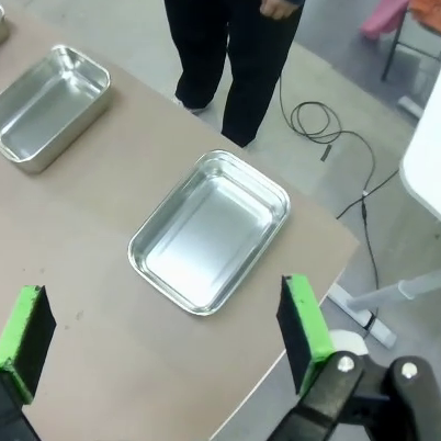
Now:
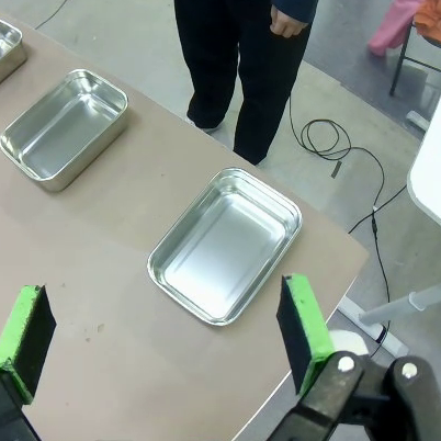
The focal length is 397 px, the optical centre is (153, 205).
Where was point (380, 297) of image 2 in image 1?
[368, 283]
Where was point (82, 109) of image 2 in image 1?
[64, 87]
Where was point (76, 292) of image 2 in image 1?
[55, 278]
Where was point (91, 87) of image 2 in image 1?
[73, 64]
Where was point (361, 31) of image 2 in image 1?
[354, 14]
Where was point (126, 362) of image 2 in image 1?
[106, 351]
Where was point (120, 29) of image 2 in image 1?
[109, 7]
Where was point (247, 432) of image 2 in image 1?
[233, 417]
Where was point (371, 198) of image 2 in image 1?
[361, 182]
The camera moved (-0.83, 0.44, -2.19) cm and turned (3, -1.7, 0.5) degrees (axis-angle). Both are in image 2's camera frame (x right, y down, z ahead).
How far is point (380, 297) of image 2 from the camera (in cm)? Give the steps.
Same point in image 1: (368, 283)
Lens distortion: too large to triangulate
Depth by eye ≈ 129.5 cm
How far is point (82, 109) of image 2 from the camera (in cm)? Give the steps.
Same point in image 1: (64, 87)
Lens distortion: too large to triangulate
Depth by eye ≈ 63.3 cm
